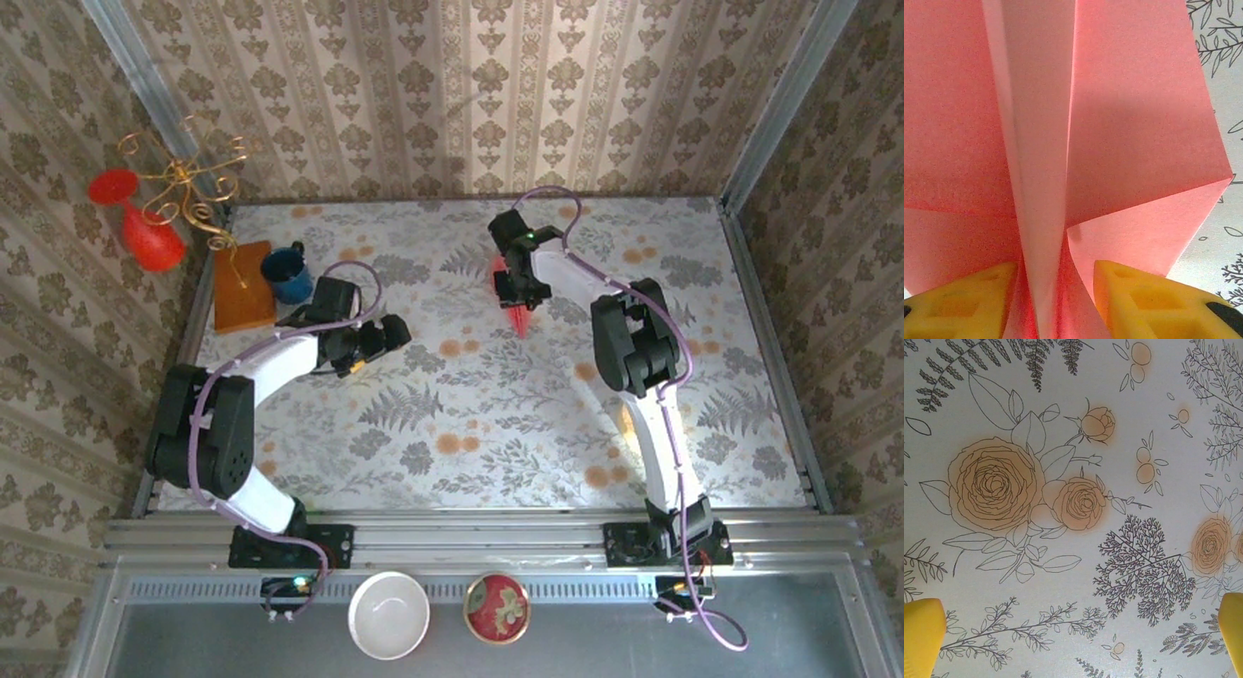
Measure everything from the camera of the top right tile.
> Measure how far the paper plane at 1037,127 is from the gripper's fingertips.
5.1 cm, roughly.
